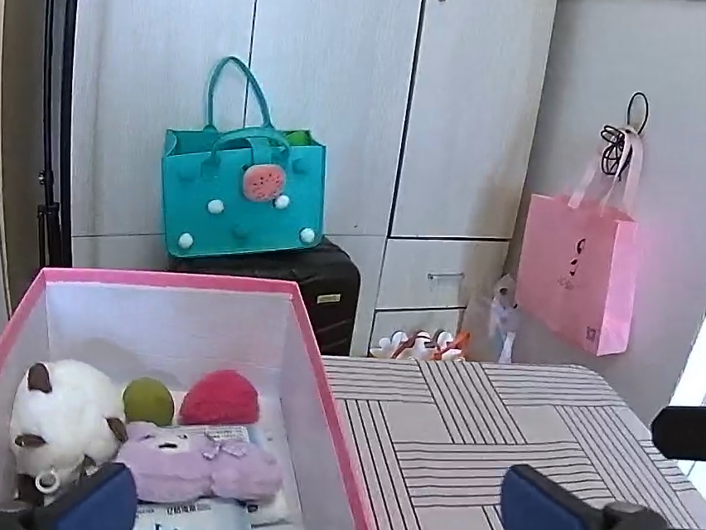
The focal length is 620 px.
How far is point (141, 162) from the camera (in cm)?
116.0
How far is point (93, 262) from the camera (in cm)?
122.5
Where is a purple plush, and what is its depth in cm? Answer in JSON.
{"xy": [177, 465], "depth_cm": 34.2}
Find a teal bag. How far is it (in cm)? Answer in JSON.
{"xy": [237, 192], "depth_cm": 105.7}
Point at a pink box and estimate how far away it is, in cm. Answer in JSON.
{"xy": [168, 327], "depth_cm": 48.2}
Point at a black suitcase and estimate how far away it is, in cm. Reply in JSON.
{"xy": [325, 274], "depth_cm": 115.1}
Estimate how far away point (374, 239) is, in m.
1.392
